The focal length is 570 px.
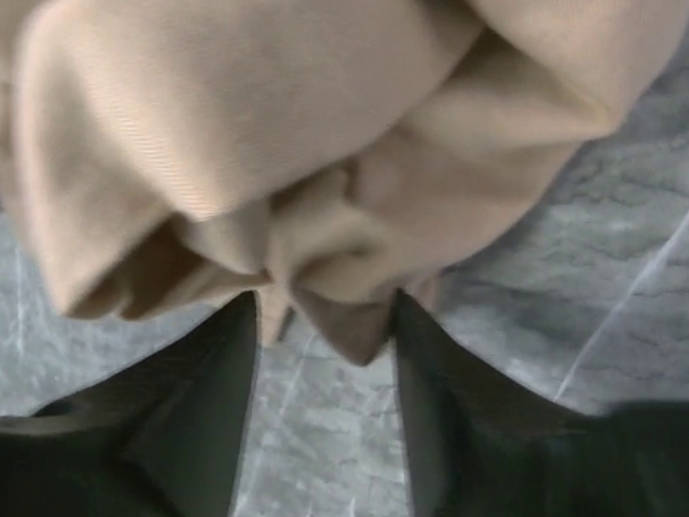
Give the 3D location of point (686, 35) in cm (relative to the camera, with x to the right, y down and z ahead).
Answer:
(6.9, -4.5, 11.3)

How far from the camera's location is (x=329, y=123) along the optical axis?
8.6 cm

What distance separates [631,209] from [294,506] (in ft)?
0.582

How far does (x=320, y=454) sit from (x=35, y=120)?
163 mm

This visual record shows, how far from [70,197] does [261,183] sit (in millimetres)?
37

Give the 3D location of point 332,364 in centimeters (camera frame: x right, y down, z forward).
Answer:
(-0.4, 3.7, 20.0)

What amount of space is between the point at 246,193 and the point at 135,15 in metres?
0.028

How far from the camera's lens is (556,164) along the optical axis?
0.126 metres

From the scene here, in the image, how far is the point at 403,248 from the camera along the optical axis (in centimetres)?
13.2

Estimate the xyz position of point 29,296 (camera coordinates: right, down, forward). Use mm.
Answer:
(-191, 23, 344)

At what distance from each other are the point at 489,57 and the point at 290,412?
15.6cm

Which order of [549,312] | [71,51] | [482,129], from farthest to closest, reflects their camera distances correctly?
[549,312]
[482,129]
[71,51]

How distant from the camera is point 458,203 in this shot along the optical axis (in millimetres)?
130

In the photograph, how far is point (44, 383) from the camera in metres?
0.366

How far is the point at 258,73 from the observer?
7.8 cm

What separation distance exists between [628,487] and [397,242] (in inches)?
3.92

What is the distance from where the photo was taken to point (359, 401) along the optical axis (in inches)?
7.74

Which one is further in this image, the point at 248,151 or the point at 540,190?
the point at 540,190

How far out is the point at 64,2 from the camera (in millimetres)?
79

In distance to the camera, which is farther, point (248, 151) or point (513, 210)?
point (513, 210)

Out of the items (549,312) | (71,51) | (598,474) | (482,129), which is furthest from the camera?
(549,312)

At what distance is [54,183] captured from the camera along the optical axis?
0.311 feet

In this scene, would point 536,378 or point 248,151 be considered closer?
point 248,151
